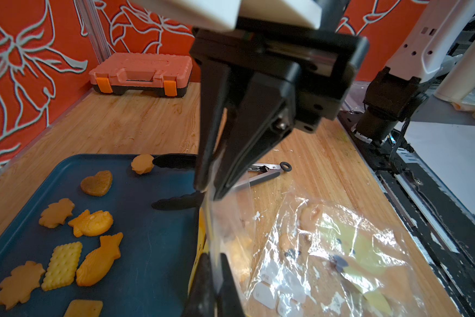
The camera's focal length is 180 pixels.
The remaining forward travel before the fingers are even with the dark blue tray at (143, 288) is 6.8 cm.
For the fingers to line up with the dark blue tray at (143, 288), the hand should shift 8.8 cm to the left.
